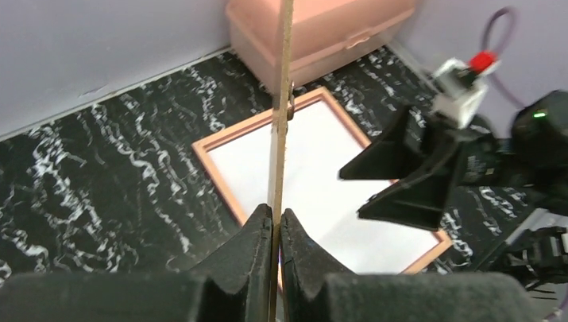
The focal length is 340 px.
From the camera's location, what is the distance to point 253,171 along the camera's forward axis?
2.250 feet

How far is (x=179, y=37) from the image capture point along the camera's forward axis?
0.74m

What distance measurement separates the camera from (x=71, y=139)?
0.66 metres

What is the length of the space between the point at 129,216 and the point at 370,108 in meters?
0.58

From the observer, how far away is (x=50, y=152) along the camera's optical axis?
635 millimetres

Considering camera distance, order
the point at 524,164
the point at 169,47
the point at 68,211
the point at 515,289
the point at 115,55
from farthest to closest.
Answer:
1. the point at 169,47
2. the point at 115,55
3. the point at 68,211
4. the point at 524,164
5. the point at 515,289

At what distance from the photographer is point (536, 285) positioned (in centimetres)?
63.9

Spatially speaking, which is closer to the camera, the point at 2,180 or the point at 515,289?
the point at 515,289

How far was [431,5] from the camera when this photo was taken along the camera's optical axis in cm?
86.9

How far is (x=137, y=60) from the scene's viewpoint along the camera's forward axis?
0.72 metres

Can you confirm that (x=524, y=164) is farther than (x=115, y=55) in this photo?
No

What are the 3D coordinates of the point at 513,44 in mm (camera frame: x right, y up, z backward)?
(509, 257, -764)

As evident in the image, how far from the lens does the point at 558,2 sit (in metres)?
0.67

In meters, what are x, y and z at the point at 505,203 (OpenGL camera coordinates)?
(0.496, -0.094, -0.763)

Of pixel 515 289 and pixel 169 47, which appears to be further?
pixel 169 47

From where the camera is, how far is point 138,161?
25.89 inches

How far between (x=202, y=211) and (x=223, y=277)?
1.901 feet

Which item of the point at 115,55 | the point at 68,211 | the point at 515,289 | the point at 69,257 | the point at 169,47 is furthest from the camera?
the point at 169,47

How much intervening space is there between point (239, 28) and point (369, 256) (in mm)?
531

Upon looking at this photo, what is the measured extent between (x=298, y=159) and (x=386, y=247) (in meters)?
0.25

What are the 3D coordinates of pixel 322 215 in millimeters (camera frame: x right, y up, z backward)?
(74, -106, -669)

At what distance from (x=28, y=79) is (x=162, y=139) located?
0.820 feet

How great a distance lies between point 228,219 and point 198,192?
7.7 cm
